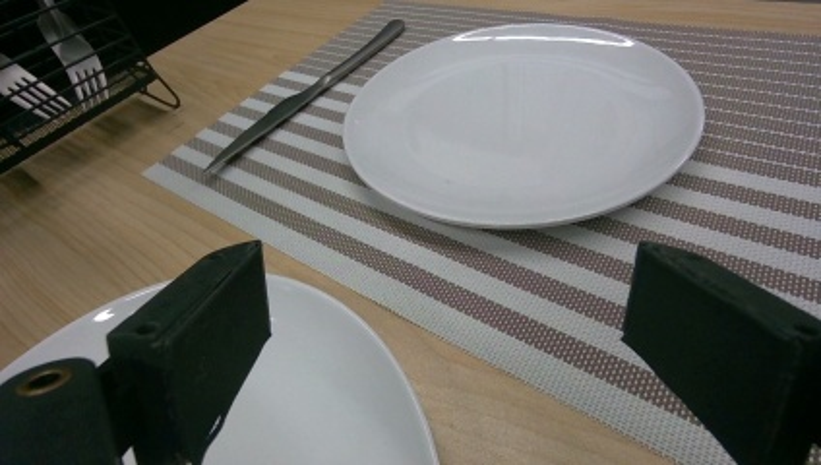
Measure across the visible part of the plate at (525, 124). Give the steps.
True size: about 19.3 cm
Edge pixels: (345, 125), (701, 125)
Size in the image = 701 - 345 = 356 px
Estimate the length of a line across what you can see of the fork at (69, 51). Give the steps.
True size: about 2.4 cm
Edge pixels: (58, 58), (86, 42)
Size in the image = sqrt((86 - 58)^2 + (58 - 42)^2) = 32 px
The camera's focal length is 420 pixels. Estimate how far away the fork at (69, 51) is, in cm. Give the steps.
Depth = focal length * true size / size in the image = 420 * 2.4 / 32 = 31.5 cm
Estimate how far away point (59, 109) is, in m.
0.31
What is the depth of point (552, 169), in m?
0.22
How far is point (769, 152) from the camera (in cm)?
21.2
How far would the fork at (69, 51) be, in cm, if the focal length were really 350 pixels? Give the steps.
Depth = focal length * true size / size in the image = 350 * 2.4 / 32 = 26.2 cm
